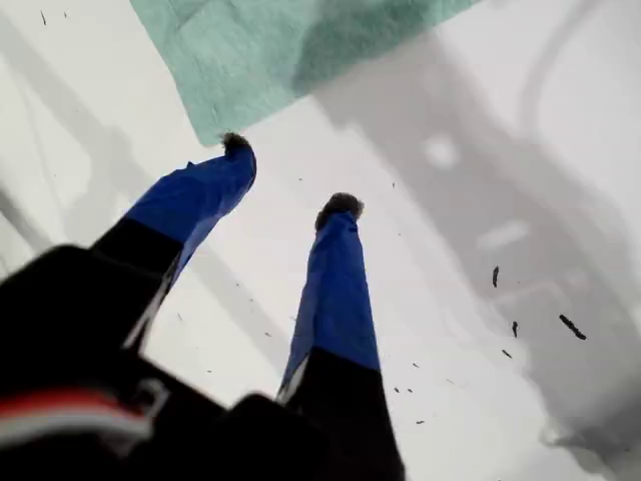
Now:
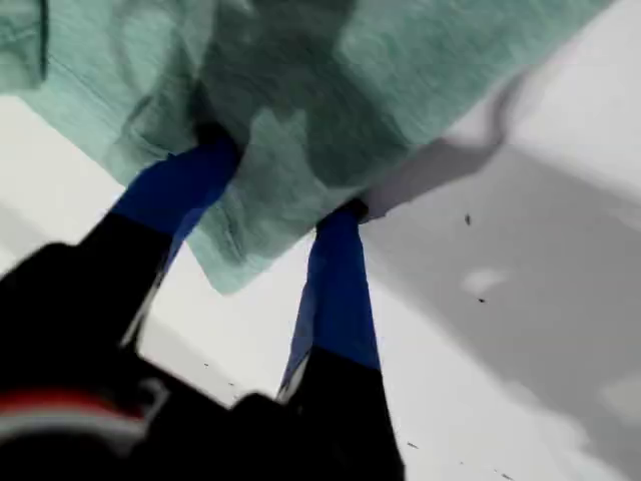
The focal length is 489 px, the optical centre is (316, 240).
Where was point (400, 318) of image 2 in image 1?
[390, 246]
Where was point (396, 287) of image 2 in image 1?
[391, 223]
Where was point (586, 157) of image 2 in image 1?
[490, 148]
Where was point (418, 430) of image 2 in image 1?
[392, 338]
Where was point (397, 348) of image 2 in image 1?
[386, 269]
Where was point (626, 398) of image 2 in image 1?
[513, 301]
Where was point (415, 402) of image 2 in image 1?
[392, 313]
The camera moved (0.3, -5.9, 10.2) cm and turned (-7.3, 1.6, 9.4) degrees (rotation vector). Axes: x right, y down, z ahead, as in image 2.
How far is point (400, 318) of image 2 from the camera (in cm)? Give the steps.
Same point in image 1: (390, 246)
Lens distortion: small
With the camera's turn undone = (390, 246) rotated by (7.3, -1.6, -9.4) degrees = (372, 173)
Disparity in y = 173 - 318 = -145 px
Pixels from centre = 173 - 240 = -67 px
Depth = (focal length * move down - pixels from centre * move ahead) / disparity = (489 * (-5.9) - (-67) * 10.2) / (-145) = (-2885.1 - (-683.4)) / (-145) = -2201.7 / (-145) = 15.2 cm
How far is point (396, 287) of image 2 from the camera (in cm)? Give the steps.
Same point in image 1: (391, 223)
Lens distortion: small
With the camera's turn undone = (391, 223) rotated by (7.3, -1.6, -9.4) degrees = (369, 149)
Disparity in y = 149 - 287 = -138 px
Pixels from centre = 149 - 240 = -91 px
Depth = (focal length * move down - pixels from centre * move ahead) / disparity = (489 * (-5.9) - (-91) * 10.2) / (-138) = (-2885.1 - (-928.2)) / (-138) = -1956.9 / (-138) = 14.2 cm
